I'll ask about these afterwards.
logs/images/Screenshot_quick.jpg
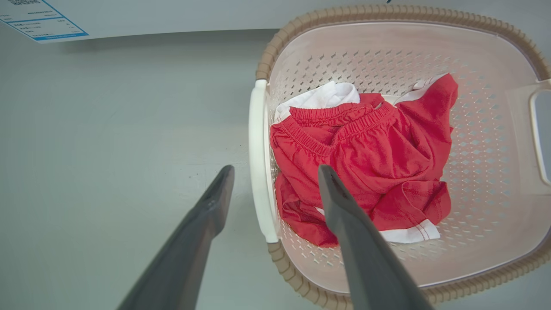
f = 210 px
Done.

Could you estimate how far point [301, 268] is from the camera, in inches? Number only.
6.6
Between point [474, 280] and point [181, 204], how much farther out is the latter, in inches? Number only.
4.2
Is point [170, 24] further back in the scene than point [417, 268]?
Yes.
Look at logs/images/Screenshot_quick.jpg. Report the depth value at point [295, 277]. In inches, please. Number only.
5.8
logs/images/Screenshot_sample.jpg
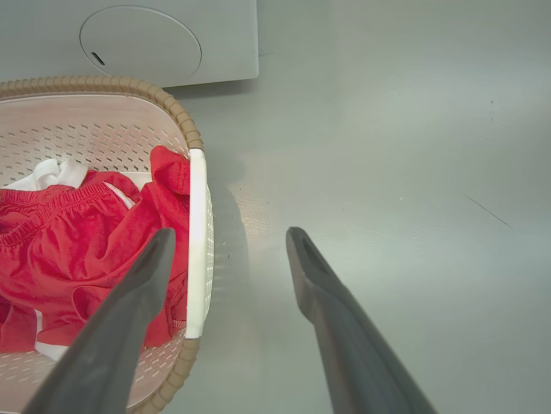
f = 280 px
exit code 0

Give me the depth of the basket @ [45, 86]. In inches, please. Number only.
8.0
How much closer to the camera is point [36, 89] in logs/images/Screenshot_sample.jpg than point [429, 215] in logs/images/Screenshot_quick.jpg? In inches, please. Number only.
1.7
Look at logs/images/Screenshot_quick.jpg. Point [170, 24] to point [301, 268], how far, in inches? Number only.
12.2
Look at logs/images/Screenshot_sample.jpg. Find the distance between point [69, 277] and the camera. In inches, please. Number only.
8.2
